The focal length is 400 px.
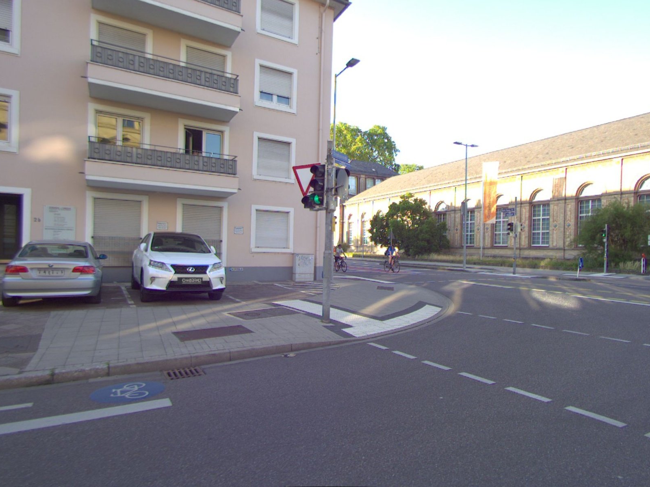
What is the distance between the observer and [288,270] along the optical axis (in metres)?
15.9

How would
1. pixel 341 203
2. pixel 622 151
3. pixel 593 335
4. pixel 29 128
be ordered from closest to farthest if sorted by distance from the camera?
pixel 593 335
pixel 29 128
pixel 622 151
pixel 341 203

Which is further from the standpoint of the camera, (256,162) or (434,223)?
(434,223)

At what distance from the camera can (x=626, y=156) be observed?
33704 mm

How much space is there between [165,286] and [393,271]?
1619 centimetres

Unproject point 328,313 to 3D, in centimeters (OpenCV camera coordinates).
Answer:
(9, 150, 895)

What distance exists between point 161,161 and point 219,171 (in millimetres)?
1791

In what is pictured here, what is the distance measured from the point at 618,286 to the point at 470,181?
115 ft

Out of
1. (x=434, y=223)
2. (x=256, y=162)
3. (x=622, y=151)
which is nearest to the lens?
(x=256, y=162)

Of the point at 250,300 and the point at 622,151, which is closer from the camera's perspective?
the point at 250,300

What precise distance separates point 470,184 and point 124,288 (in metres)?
45.5

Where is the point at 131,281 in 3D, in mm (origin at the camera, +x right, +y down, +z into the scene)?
(-5644, 1065, 11748)

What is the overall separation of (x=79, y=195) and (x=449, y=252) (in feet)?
128

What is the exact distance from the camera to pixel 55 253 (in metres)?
8.31

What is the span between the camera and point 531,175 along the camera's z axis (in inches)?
1650

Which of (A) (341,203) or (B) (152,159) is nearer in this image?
(B) (152,159)

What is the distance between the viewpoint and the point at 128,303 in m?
8.88

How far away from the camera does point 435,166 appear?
63514mm

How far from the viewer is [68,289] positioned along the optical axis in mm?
8206

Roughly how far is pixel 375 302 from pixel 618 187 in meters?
34.4

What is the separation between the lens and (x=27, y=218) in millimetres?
11830

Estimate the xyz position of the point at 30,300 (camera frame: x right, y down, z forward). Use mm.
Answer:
(-6479, 1214, 8918)

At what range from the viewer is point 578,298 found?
1255cm
